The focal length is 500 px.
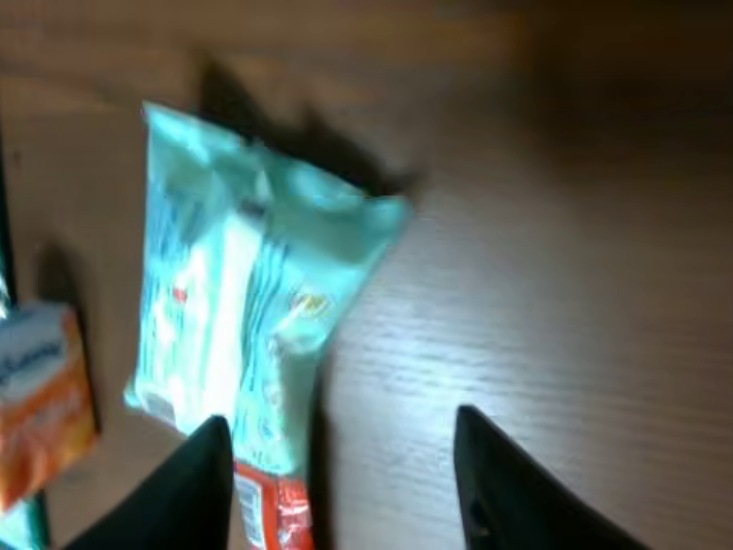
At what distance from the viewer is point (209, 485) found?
0.08 metres

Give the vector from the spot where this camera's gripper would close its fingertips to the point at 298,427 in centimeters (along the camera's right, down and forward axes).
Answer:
(-1.7, 1.8, 7.4)

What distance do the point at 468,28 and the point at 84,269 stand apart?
172mm

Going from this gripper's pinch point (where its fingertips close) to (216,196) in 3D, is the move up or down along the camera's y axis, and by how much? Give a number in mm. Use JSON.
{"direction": "up", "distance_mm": 57}

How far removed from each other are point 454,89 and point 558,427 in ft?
0.36

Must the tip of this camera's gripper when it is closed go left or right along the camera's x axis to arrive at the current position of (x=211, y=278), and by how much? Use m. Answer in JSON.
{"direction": "left", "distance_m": 0.038}

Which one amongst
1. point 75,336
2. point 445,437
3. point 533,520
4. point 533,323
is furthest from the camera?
point 75,336

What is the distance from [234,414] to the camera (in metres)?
0.17

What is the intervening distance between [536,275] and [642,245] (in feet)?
0.09

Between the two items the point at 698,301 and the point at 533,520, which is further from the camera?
the point at 698,301

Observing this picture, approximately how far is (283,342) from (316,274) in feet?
0.08

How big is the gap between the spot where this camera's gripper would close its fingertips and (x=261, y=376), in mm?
63

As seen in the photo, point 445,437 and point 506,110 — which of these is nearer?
point 506,110

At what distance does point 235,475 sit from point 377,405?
0.193ft

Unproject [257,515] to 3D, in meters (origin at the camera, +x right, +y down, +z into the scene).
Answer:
(-0.041, 0.090, 0.183)

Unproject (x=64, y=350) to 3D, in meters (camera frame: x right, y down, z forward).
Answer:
(-0.128, 0.032, 0.202)

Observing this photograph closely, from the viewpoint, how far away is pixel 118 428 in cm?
22.8

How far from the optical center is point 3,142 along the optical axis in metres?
0.19

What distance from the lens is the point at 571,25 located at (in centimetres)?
12.5

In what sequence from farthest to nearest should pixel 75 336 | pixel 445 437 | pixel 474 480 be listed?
pixel 75 336 → pixel 445 437 → pixel 474 480

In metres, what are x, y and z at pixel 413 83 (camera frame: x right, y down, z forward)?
(0.013, -0.054, 0.140)

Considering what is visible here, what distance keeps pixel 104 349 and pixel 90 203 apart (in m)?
0.07

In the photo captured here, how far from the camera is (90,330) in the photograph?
211 millimetres

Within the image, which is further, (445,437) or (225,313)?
(445,437)

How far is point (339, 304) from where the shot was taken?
5.48 inches

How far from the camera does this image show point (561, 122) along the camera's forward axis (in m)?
0.13

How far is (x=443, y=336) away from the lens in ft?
0.53
